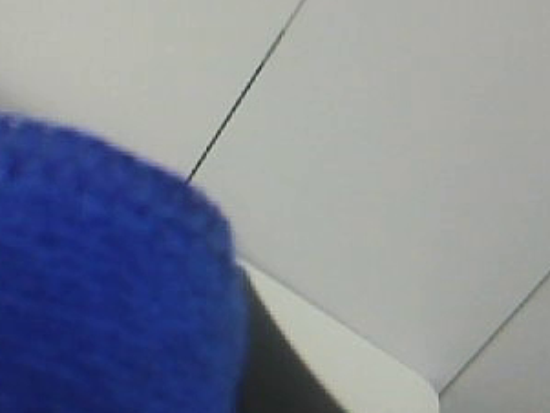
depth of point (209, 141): 35.1 inches
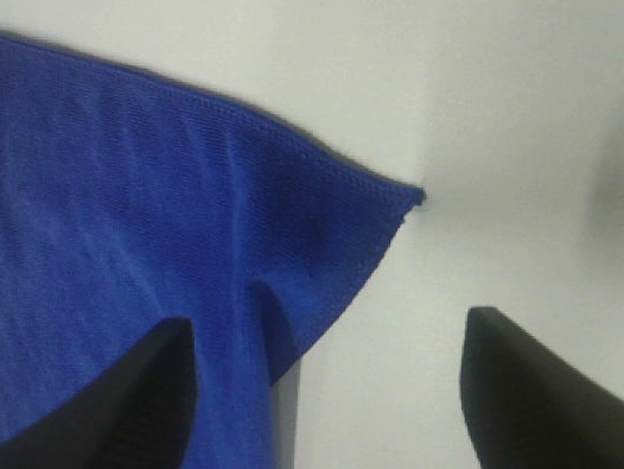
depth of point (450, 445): 7.5 inches
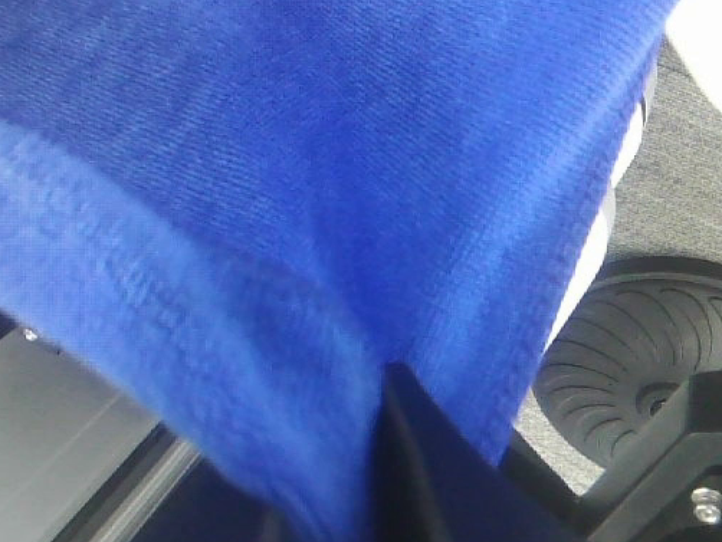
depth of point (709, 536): 8.7 inches
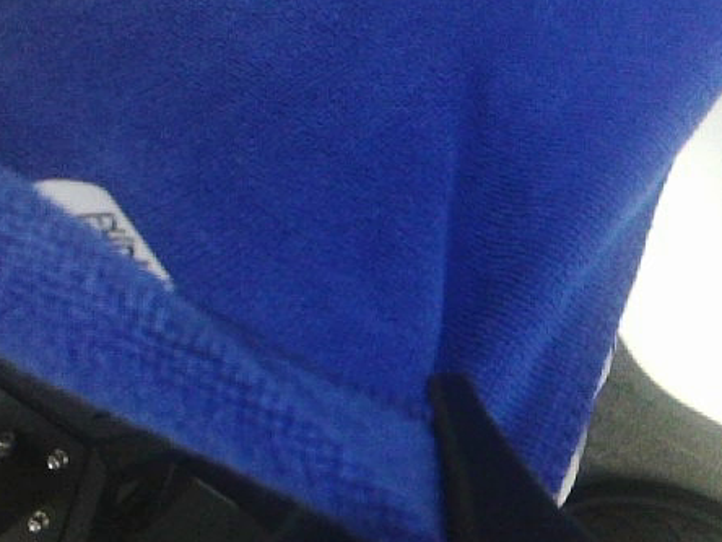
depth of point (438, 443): 3.9 inches
